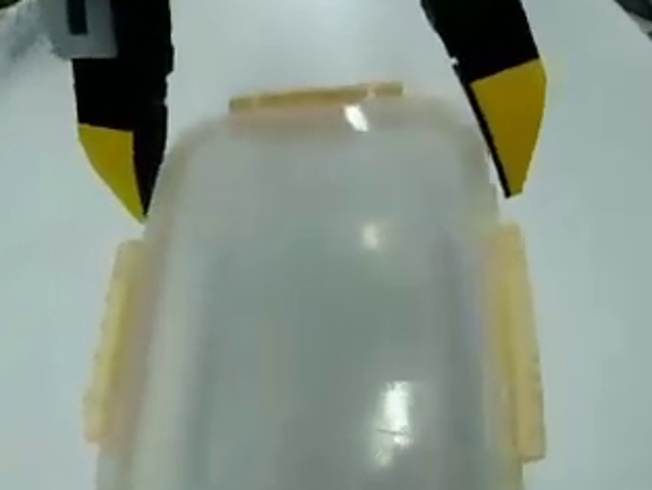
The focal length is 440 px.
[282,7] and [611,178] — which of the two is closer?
[611,178]

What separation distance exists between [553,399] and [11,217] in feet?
1.101

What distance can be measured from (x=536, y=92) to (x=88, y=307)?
21.5cm

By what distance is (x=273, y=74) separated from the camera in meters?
0.275

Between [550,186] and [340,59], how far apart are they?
0.153 m

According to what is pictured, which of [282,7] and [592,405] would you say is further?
[282,7]

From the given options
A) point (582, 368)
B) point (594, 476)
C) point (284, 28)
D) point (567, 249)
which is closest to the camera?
point (594, 476)

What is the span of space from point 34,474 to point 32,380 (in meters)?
0.050

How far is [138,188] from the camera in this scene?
14.0 cm

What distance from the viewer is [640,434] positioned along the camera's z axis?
0.137m

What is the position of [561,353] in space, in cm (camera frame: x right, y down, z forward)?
(9.8, 4.1, 16.1)

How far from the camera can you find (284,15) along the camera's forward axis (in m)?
0.316

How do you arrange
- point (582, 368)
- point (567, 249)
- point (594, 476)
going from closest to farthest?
point (594, 476), point (582, 368), point (567, 249)

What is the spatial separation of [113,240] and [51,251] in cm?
4.8

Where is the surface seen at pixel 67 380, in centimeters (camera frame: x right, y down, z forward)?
(-12.7, 6.2, 18.3)

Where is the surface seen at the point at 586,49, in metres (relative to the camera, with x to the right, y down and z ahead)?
(0.190, -0.152, 0.263)

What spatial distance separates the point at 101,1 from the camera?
9.5 centimetres

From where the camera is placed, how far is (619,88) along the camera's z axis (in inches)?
9.43

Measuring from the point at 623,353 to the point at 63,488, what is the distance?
10.27 inches

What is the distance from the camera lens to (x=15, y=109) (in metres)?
0.334

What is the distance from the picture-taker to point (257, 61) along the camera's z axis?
0.937ft

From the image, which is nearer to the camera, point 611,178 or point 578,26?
point 611,178

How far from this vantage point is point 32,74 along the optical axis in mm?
367
